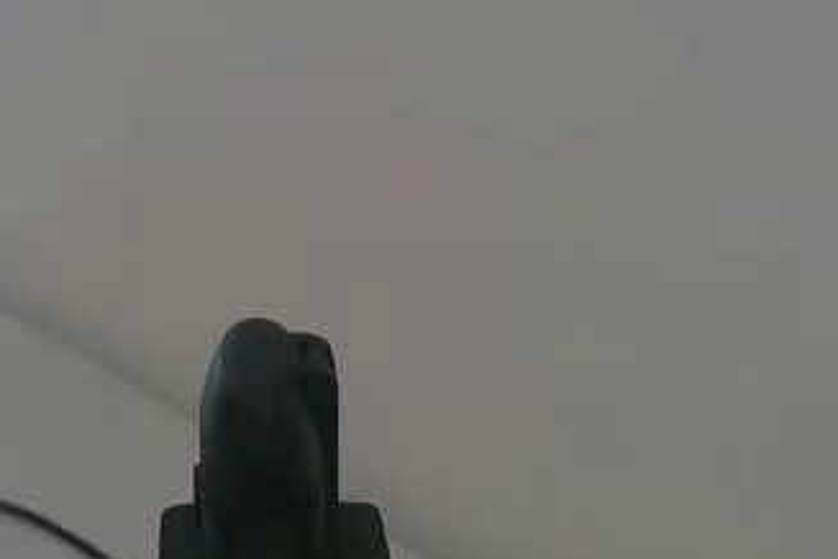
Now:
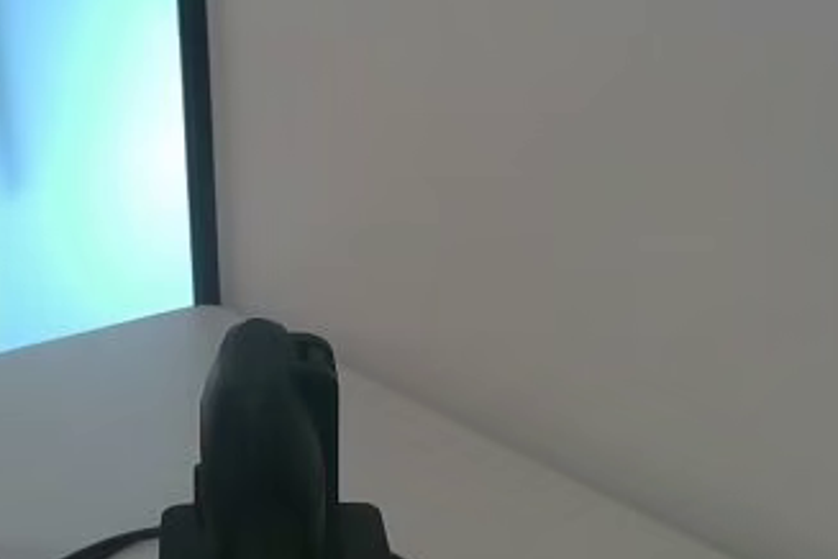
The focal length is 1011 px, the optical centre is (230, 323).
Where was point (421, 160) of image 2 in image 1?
[126, 113]
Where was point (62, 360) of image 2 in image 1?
out of view
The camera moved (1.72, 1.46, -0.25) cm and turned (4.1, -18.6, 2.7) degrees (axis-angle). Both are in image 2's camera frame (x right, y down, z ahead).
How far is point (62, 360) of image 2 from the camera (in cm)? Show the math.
Same point in image 1: out of view, so can't triangulate
Depth ≈ 75.1 cm
